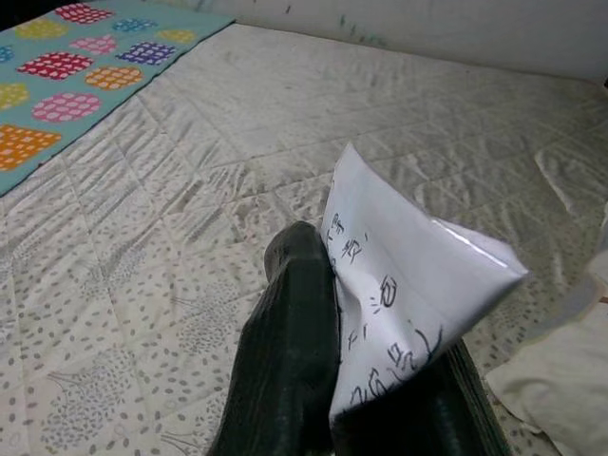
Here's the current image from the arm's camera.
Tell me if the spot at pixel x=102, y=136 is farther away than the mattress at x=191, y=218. Yes.
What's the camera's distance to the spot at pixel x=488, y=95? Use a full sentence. The camera is separated from the spot at pixel x=488, y=95 by 107.7 centimeters.
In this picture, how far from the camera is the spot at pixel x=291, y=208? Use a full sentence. The spot at pixel x=291, y=208 sits 64.1 centimeters from the camera.
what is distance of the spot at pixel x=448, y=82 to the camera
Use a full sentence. Measured from the camera, the spot at pixel x=448, y=82 is 112.9 centimeters away.
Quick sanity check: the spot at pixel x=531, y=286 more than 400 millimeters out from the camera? Yes.
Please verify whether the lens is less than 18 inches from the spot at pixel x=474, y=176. No.
